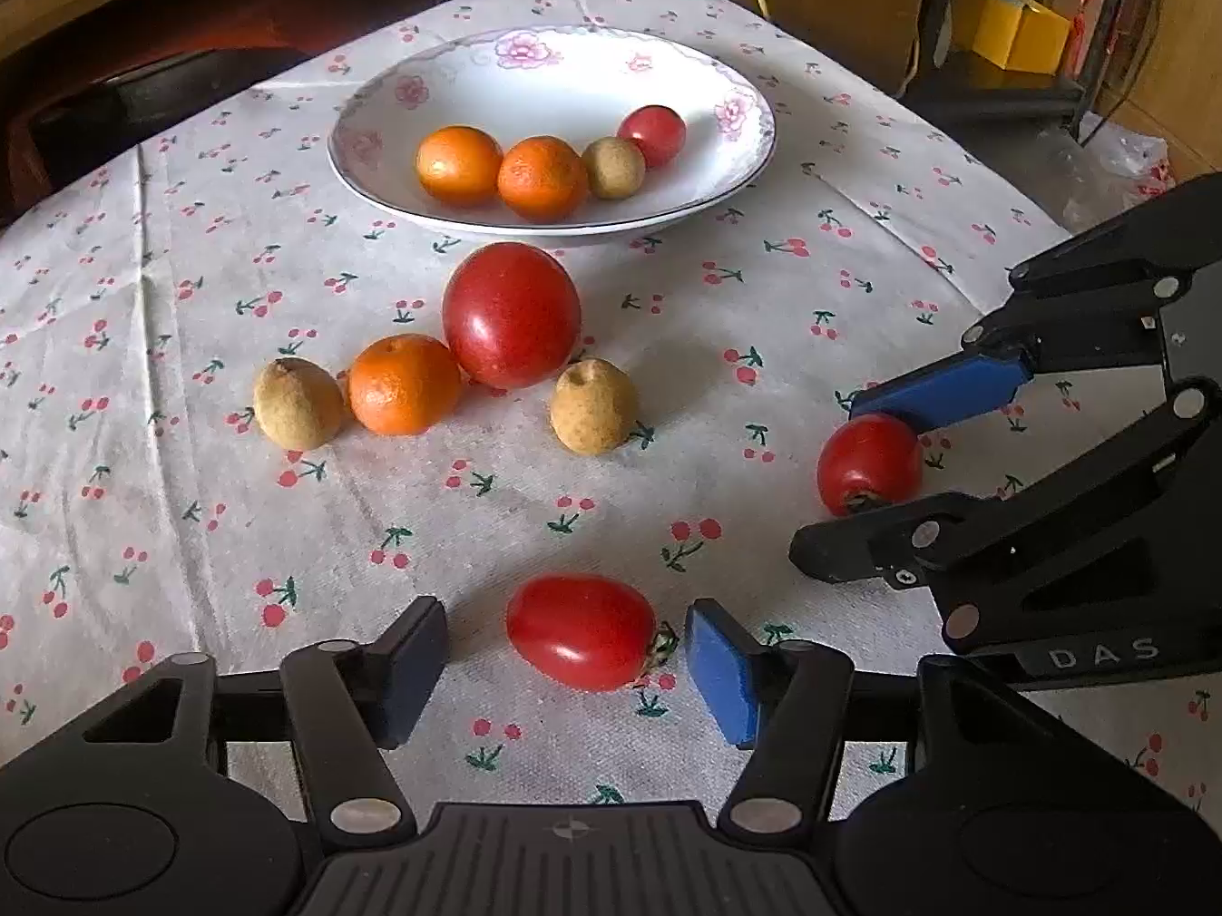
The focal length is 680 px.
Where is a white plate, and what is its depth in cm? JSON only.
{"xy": [718, 97], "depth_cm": 27.2}
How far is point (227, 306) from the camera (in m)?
0.23
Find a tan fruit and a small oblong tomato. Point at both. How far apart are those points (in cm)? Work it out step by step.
Tan fruit: at (298, 416), depth ≈ 17.9 cm
Small oblong tomato: at (581, 632), depth ≈ 13.7 cm
Gap across the image ≈ 9.1 cm
Depth gap = 17.9 - 13.7 = 4.2 cm
Total distance = √(gap across the image² + depth gap²) = √(9.1² + 4.2²) = 10.0 cm
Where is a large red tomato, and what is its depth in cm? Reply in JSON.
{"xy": [511, 315], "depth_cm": 18.1}
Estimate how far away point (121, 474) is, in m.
0.19
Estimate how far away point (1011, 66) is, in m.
0.76
